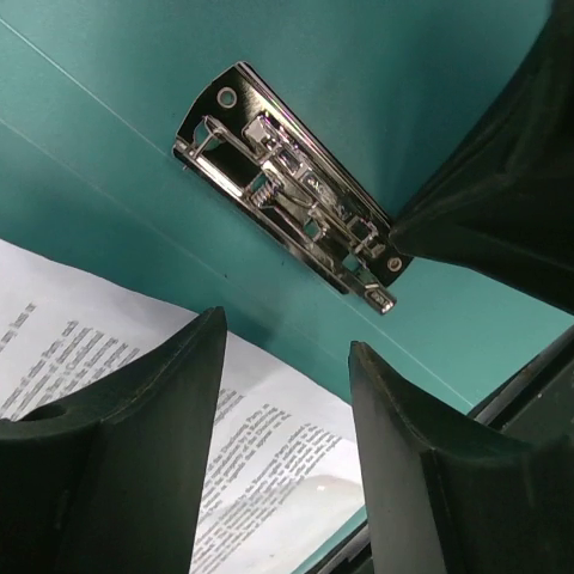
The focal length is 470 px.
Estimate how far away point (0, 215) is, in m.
0.132
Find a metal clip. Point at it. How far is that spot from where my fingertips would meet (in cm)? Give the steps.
Where the fingertips would meet: at (281, 352), depth: about 14.9 cm
Metal clip: at (242, 140), depth: about 14.2 cm
Forward = object depth - fingertip depth = 14.2 - 14.9 = -0.7 cm
Right of the fingertips: about -1.2 cm
Down from the fingertips: about -6.5 cm
Straight-line distance = sqrt(forward^2 + right^2 + down^2) = sqrt((-0.7)^2 + (-1.2)^2 + (-6.5)^2) = 6.6 cm
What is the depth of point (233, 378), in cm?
18.5
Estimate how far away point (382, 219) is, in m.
0.170
